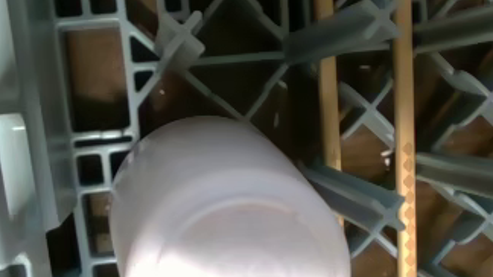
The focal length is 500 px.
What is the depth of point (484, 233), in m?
0.24
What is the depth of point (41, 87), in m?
0.16
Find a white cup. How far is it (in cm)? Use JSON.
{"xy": [229, 241], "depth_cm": 11.7}
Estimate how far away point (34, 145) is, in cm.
15.5
